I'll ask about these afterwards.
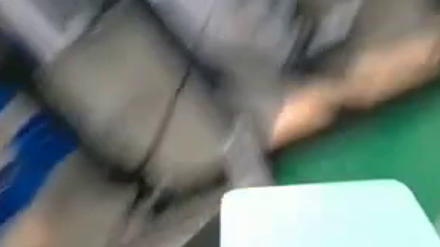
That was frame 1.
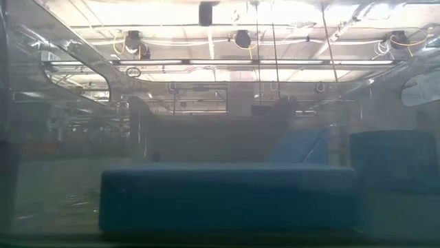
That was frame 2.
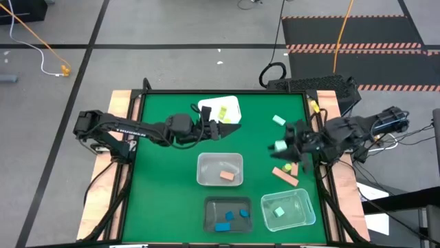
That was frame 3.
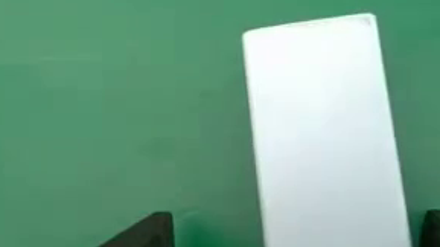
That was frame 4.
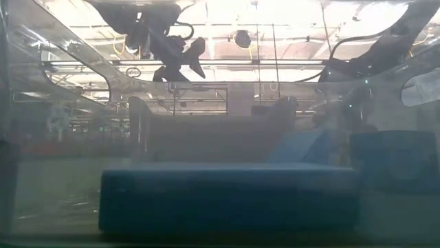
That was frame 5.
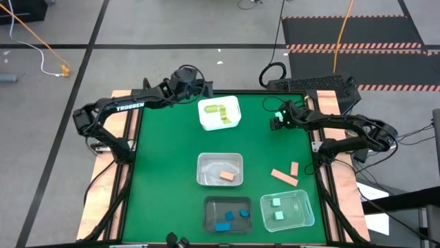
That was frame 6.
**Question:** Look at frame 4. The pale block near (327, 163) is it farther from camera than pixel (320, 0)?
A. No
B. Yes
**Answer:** A.

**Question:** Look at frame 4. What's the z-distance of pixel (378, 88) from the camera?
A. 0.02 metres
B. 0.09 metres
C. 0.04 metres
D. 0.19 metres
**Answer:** B.

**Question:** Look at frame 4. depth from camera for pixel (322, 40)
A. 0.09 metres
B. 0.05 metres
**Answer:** A.

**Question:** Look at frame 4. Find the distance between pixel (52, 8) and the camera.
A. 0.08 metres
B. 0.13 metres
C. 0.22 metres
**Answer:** B.

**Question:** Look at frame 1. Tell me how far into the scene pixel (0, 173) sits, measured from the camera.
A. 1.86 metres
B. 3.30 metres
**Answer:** B.

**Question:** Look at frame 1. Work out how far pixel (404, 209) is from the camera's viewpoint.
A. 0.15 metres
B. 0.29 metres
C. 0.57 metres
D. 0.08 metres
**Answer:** D.

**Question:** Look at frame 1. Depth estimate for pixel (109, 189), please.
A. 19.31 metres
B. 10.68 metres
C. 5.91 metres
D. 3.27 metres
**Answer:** D.

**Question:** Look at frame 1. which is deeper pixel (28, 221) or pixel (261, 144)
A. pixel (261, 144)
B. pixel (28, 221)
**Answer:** B.

